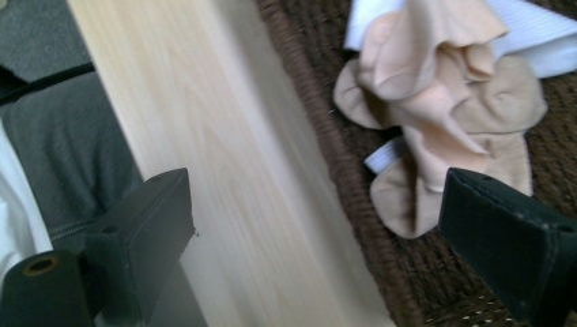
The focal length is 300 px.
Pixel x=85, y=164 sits 36 centimeters from the camera.
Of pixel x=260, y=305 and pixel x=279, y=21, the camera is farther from pixel x=260, y=305.
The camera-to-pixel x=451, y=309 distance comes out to 23 centimeters.
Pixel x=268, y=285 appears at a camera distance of 26 centimeters.
